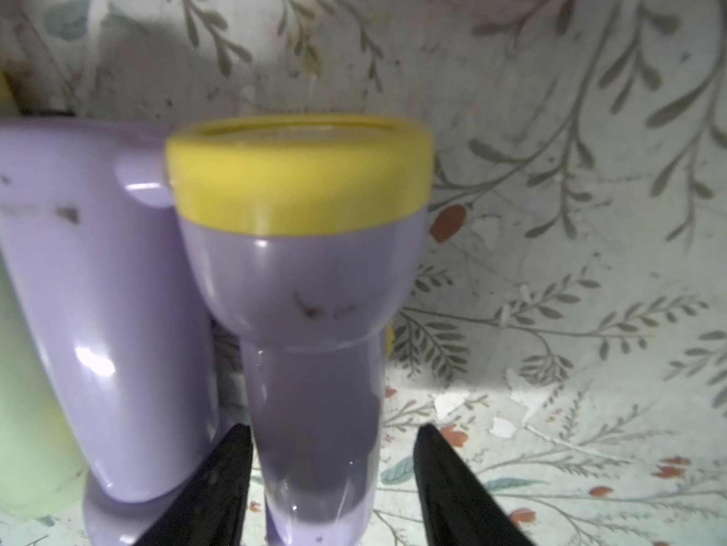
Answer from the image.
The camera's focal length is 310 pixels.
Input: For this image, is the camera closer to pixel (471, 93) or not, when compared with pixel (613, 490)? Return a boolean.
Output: true
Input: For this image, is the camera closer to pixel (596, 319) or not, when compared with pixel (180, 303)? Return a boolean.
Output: false
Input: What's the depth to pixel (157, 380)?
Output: 0.068 meters
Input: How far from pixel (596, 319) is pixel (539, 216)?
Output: 0.038 meters
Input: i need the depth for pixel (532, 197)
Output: 0.084 meters
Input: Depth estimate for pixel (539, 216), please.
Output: 0.086 meters
